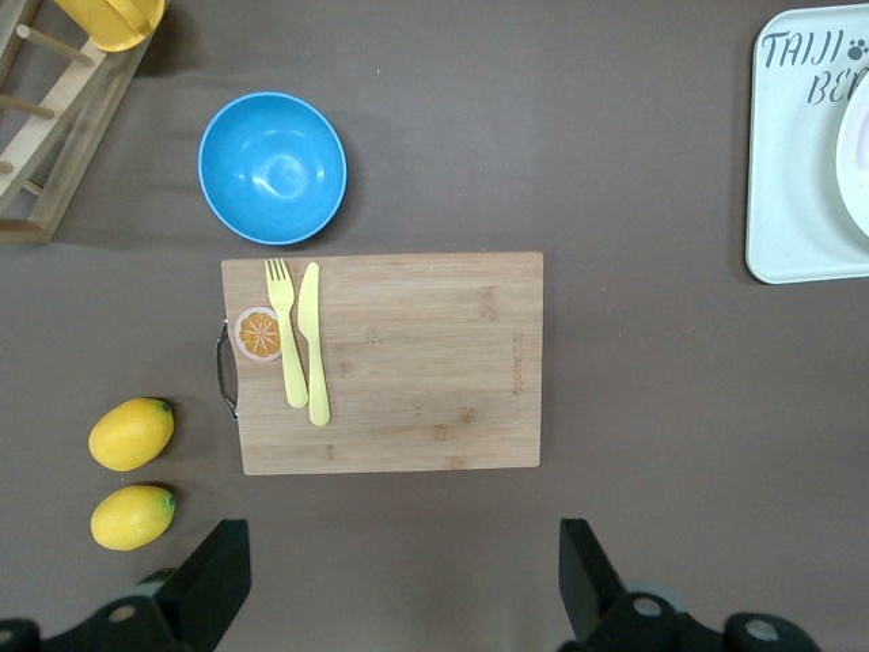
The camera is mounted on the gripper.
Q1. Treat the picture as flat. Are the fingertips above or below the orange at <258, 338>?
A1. In the picture, the fingertips are below the orange at <258, 338>.

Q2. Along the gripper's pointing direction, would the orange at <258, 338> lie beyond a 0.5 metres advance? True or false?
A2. false

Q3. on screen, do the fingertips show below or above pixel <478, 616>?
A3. The fingertips appear above pixel <478, 616> in the photo.

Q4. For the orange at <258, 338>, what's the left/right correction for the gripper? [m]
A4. Maybe 0.178 metres to the left.

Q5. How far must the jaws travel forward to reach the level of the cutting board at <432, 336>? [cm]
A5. That'd be 39.3 centimetres.

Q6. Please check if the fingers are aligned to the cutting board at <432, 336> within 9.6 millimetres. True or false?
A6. false

